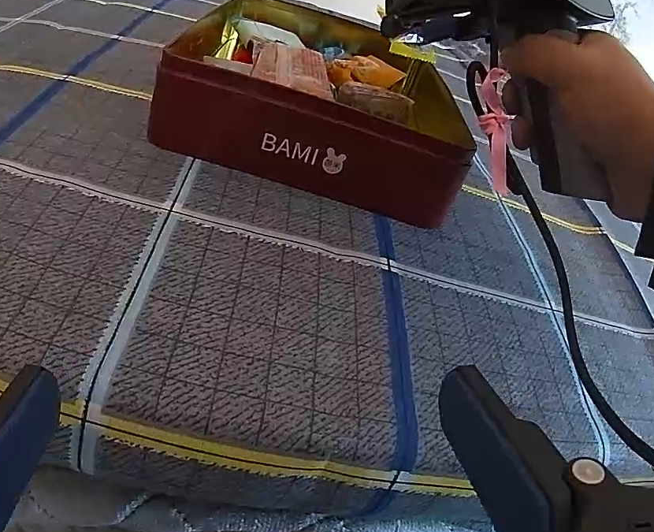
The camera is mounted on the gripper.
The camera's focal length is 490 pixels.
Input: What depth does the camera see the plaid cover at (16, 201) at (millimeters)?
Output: 177
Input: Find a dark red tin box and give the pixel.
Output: (310, 157)
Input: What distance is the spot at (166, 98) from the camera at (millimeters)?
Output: 227
